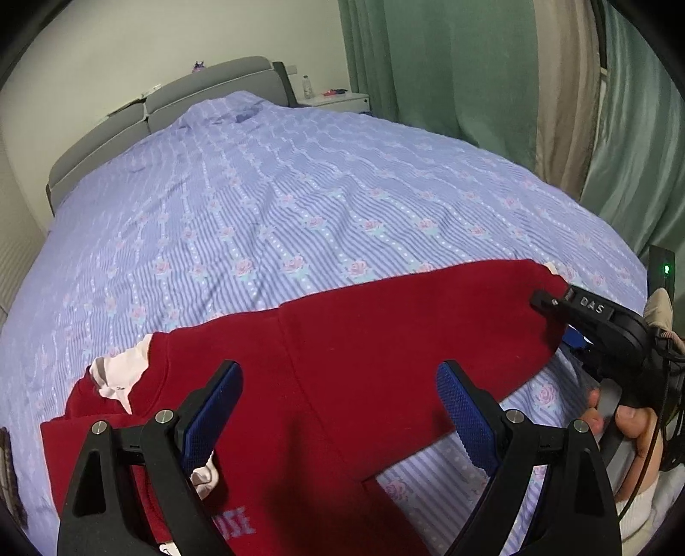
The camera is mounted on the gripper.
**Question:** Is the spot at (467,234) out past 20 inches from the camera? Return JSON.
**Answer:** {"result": false}

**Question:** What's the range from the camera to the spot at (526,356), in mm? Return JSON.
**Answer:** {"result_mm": 178}

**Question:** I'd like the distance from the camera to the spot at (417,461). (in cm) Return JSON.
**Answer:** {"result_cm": 15.1}

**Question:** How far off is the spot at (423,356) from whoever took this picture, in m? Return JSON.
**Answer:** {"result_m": 0.190}

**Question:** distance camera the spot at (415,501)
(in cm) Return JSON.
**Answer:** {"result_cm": 13.2}

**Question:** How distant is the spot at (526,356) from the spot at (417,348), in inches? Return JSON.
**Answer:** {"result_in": 4.0}

